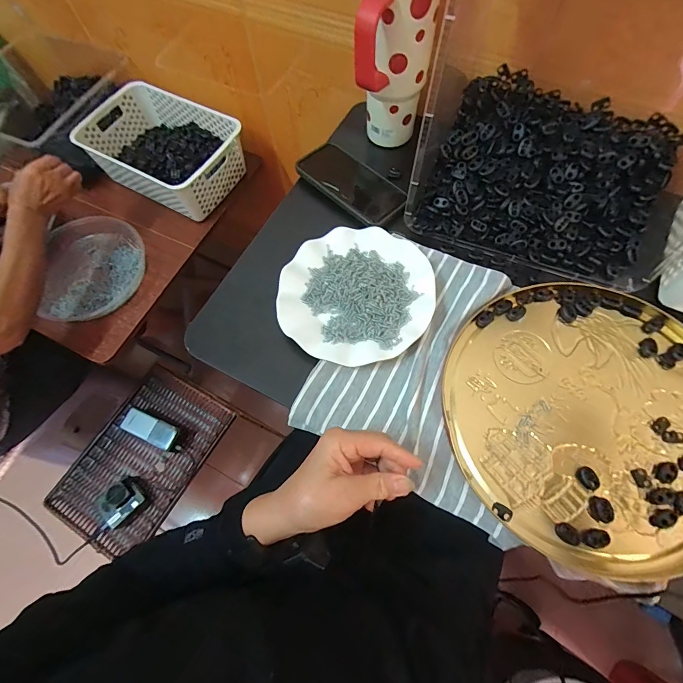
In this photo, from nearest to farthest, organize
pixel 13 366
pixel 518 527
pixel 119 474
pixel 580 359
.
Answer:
pixel 518 527 < pixel 580 359 < pixel 13 366 < pixel 119 474

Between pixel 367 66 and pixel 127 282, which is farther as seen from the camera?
pixel 127 282

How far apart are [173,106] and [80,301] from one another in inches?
19.13

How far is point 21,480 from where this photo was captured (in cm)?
89.4

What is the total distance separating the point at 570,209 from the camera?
444mm

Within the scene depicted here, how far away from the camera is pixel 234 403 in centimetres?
113.8

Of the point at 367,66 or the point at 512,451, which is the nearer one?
the point at 512,451

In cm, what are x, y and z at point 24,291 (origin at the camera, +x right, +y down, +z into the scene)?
(-50.1, -7.9, 57.7)

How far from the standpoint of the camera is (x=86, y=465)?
82.8 centimetres

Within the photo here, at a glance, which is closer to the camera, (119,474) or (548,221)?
(548,221)

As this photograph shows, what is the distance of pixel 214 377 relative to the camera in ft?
3.73

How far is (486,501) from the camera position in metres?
0.36

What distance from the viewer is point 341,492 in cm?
29.4

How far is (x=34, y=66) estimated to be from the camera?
41.49 inches

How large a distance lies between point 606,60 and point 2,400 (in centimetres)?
112.0

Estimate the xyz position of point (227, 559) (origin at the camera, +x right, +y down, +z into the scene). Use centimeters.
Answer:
(-9.9, 18.9, 31.6)

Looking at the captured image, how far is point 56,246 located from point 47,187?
0.19m

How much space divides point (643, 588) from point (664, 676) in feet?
3.04

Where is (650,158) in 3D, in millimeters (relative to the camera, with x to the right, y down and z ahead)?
(353, -209, 417)

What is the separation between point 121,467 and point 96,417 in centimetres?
49.0

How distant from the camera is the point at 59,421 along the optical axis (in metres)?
0.93

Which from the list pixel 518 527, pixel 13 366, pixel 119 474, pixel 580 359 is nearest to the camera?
pixel 518 527

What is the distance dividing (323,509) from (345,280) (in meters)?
0.26
